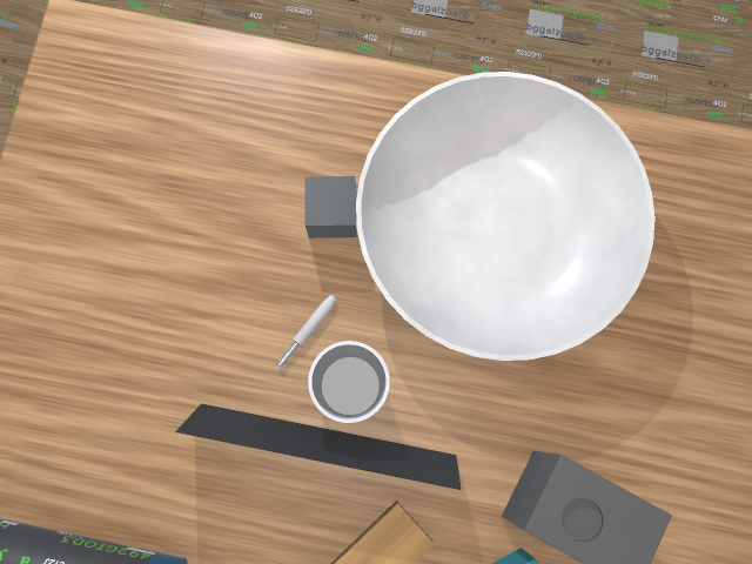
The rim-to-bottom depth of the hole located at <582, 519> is 3 mm.
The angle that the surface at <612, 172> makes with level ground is 52°.
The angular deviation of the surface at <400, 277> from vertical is 44°.
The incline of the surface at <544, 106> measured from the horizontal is 54°.
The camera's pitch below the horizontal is 79°.
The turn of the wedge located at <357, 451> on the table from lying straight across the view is 11°.
